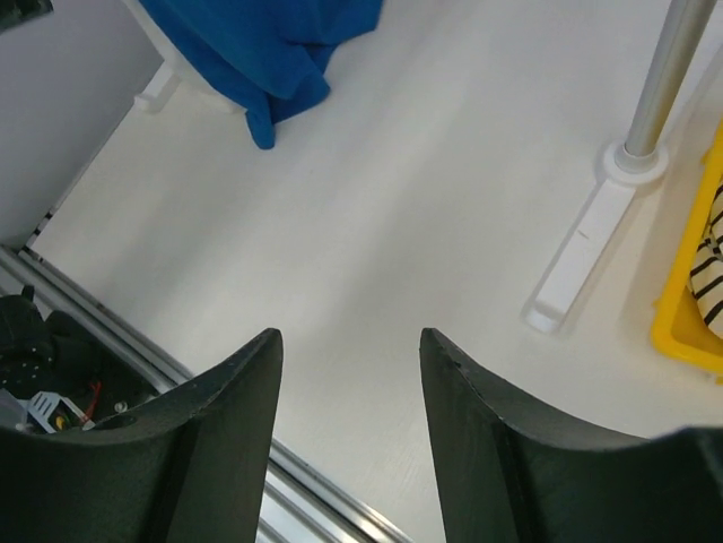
**Question:** Depth estimate for the spot at pixel <155, 101>, please.
**Answer:** About 64.7 centimetres.

**Question:** Tell me how far into the scene the spot at pixel <339, 377> sits, measured from the camera.
**Answer:** About 45.0 centimetres.

**Question:** How far would I have to move to get from the spot at pixel <212, 285> to the spot at pixel <550, 361> in a straight line?
**Answer:** About 37.9 centimetres.

**Question:** Estimate how far from the lens the spot at pixel <567, 192> is.
**Answer:** About 44.5 centimetres.

**Question:** How far does the spot at pixel <703, 304> sit from the spot at pixel <155, 101>?
**Answer:** About 71.0 centimetres.

**Question:** what is distance of the spot at pixel <703, 304> to the camera
**Answer:** About 36.0 centimetres.

**Question:** Now find how far the spot at pixel <567, 192> is from the spot at pixel <662, 258>.
**Answer:** About 10.5 centimetres.

**Question:** Tell me the distance between the camera and the spot at pixel <662, 258>.
**Answer:** About 40.0 centimetres.

